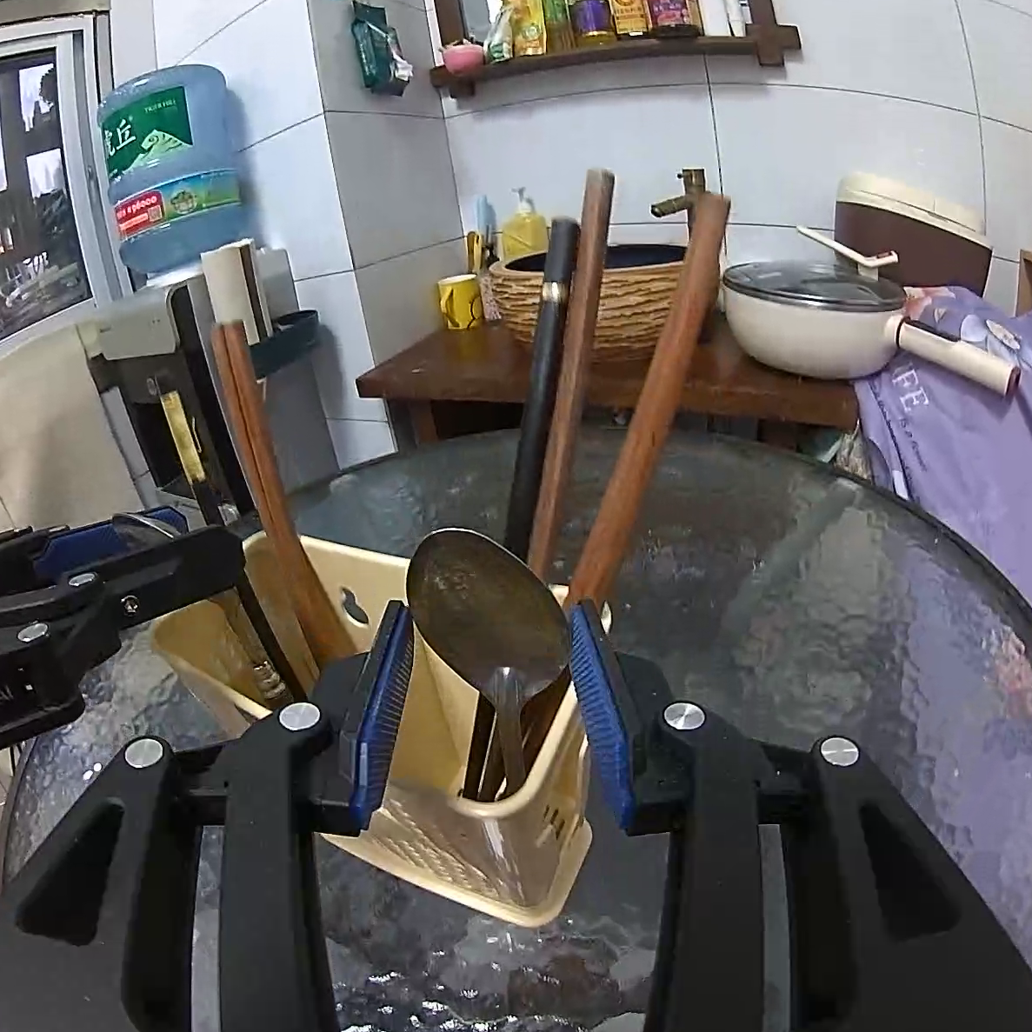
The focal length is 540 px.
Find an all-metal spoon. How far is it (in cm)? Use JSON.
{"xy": [481, 608], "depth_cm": 12.4}
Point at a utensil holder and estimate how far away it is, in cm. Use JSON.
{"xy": [510, 859], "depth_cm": 11.9}
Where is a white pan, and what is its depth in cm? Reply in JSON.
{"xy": [804, 317], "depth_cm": 56.3}
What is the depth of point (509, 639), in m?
0.123
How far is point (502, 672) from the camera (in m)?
0.122
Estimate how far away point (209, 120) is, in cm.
70.4
